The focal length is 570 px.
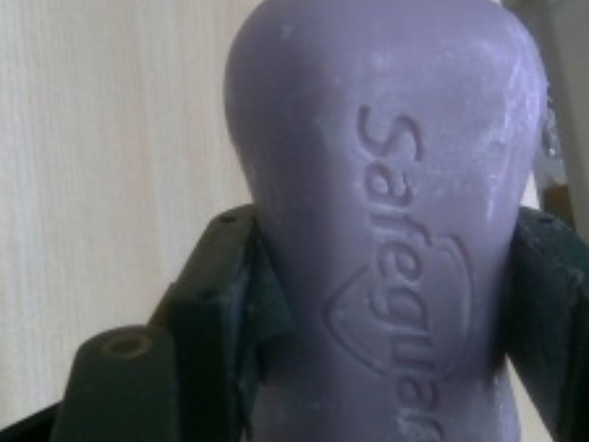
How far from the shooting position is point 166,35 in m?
0.239

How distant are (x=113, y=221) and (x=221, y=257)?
5.61 inches

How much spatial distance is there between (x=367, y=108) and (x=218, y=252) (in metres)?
0.029

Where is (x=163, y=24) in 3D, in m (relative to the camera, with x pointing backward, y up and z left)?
(-0.238, 0.082, 0.054)

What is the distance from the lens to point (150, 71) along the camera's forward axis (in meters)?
0.231

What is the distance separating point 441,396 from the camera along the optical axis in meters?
0.079

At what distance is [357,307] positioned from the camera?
0.077 meters

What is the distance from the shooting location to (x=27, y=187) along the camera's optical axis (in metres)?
0.189

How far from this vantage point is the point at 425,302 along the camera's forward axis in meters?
0.076

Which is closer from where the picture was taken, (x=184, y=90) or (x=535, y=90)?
(x=535, y=90)

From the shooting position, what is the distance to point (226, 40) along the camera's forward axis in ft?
0.868

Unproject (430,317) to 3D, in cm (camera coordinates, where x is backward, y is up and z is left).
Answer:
(-7.7, -1.3, -1.9)

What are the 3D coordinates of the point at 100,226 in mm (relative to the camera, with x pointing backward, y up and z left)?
(-206, -2, 68)

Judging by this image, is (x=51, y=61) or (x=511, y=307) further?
(x=51, y=61)

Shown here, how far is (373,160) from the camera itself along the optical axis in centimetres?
7.2

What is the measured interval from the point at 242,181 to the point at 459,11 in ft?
0.634

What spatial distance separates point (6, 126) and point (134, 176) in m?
0.047

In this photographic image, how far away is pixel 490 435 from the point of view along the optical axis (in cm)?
8.1

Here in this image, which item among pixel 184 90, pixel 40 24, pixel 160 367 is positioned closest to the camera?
pixel 160 367

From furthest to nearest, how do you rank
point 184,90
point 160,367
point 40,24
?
1. point 184,90
2. point 40,24
3. point 160,367

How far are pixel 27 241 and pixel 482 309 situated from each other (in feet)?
0.511

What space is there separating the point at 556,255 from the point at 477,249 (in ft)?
0.036

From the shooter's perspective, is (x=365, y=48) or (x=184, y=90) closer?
(x=365, y=48)
